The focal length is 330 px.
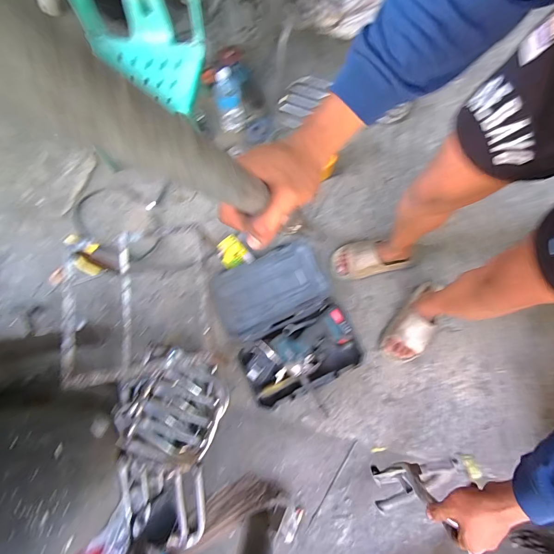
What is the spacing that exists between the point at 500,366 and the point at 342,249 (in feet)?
2.092

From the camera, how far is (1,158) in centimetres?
130.8

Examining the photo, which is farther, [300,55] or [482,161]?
[300,55]

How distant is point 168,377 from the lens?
3.243 ft

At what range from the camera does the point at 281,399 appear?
991 mm

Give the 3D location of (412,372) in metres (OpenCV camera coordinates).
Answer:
(0.442, 0.309, 1.077)

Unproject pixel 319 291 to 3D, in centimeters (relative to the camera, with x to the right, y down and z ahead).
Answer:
(14.4, 4.9, 111.1)

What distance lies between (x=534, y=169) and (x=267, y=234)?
1.535 ft

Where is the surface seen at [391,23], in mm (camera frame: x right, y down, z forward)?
(101, -222, 291)

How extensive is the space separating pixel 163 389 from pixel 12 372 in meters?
0.443

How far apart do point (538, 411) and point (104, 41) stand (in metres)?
1.828

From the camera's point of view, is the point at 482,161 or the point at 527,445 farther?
the point at 527,445

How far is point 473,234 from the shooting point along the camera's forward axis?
1199mm

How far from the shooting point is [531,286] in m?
0.557

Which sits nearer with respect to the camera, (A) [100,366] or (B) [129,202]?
(A) [100,366]

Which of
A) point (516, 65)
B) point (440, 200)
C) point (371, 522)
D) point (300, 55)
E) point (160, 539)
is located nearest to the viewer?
point (516, 65)

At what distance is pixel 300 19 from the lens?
1127 mm

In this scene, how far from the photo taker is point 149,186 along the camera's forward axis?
1264mm

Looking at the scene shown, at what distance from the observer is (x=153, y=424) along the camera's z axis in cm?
92.7

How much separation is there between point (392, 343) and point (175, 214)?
891 millimetres

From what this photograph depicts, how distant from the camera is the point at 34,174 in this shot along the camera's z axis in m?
1.272

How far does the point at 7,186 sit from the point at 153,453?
3.700 ft

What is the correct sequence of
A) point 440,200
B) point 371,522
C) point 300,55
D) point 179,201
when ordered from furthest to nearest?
point 300,55 > point 179,201 > point 371,522 > point 440,200
